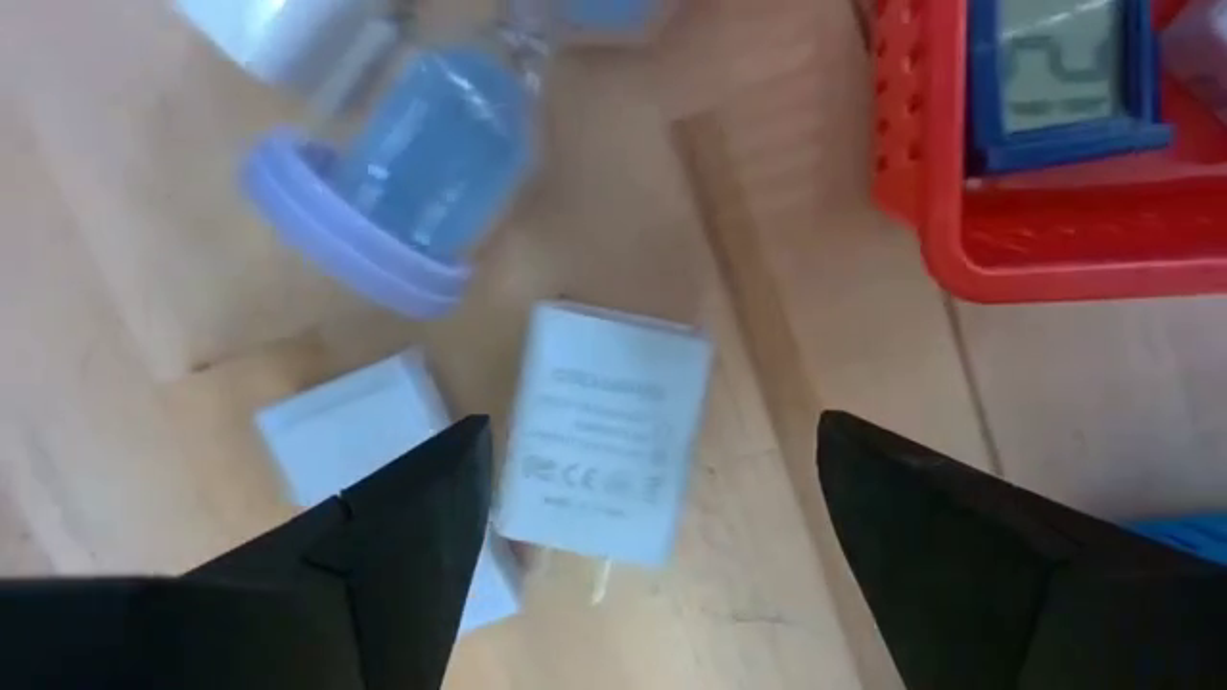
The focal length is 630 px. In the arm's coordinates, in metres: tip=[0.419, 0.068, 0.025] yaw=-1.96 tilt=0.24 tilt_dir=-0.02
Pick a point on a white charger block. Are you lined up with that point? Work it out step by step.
White charger block: pixel (599, 460)
Where the gripper would land: (669, 427)
Error right in the picture ≈ -0.013 m
Error up in the picture ≈ -0.007 m
Picture right, in the arm's axes = (cos(yaw), sin(yaw)) = (cos(-1.96), sin(-1.96)) = (-0.379, -0.925)
Picture up, in the arm's axes = (-sin(yaw), cos(yaw)) = (0.925, -0.379)
Move = error right × picture right + error up × picture up = -0.013 × (-0.379, -0.925) + (-0.007) × (0.925, -0.379) = (-0.002, 0.015) m
Goal = tip + move = (0.419, 0.068) + (-0.002, 0.015) = (0.417, 0.083) m
Distance to move = √((-0.002)² + 0.015²) = 0.015 m
Lined up (within 0.02 m)? 0.015 < 0.02, so yes
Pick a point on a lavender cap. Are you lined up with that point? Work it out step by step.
Lavender cap: pixel (351, 236)
Where the gripper would land: (669, 427)
Error right in the picture ≈ -0.052 m
Error up in the picture ≈ 0.036 m
Picture right, in the arm's axes = (cos(yaw), sin(yaw)) = (cos(-1.96), sin(-1.96)) = (-0.379, -0.925)
Picture up, in the arm's axes = (-sin(yaw), cos(yaw)) = (0.925, -0.379)
Move = error right × picture right + error up × picture up = -0.052 × (-0.379, -0.925) + 0.036 × (0.925, -0.379) = (0.053, 0.034) m
Goal = tip + move = (0.419, 0.068) + (0.053, 0.034) = (0.472, 0.102) m
Distance to move = √(0.053² + 0.034²) = 0.063 m
Lined up (within 0.02 m)? 0.063 ≥ 0.02, so no
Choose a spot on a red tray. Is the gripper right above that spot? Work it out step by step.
Red tray: pixel (1047, 211)
Where the gripper would land: (669, 427)
Error right in the picture ≈ 0.066 m
Error up in the picture ≈ 0.040 m
Picture right, in the arm's axes = (cos(yaw), sin(yaw)) = (cos(-1.96), sin(-1.96)) = (-0.379, -0.925)
Picture up, in the arm's axes = (-sin(yaw), cos(yaw)) = (0.925, -0.379)
Move = error right × picture right + error up × picture up = 0.066 × (-0.379, -0.925) + 0.040 × (0.925, -0.379) = (0.012, -0.076) m
Goal = tip + move = (0.419, 0.068) + (0.012, -0.076) = (0.431, -0.008) m
Distance to move = √(0.012² + (-0.076)²) = 0.077 m
Lined up (within 0.02 m)? 0.077 ≥ 0.02, so no
